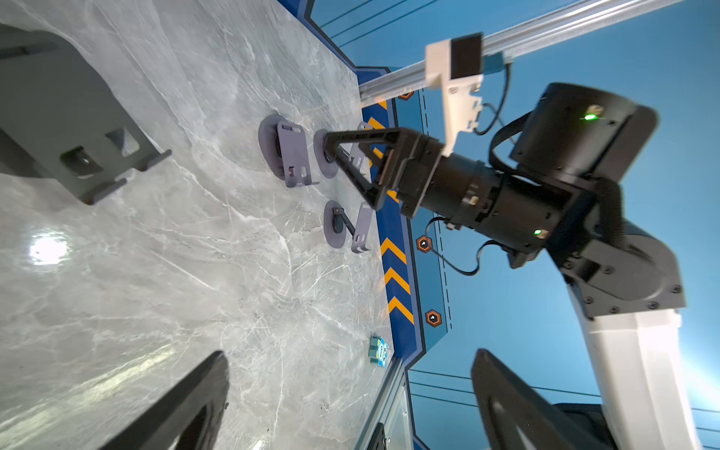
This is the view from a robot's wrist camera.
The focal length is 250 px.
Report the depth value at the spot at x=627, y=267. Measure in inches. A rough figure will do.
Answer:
7 inches
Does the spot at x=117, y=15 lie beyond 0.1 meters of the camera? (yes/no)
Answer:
yes
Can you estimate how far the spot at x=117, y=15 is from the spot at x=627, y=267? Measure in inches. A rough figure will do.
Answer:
17 inches
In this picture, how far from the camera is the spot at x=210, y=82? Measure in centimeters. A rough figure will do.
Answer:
26 centimeters
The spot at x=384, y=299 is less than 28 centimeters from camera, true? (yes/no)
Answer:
no
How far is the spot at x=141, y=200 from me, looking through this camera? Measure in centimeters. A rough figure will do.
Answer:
20 centimeters
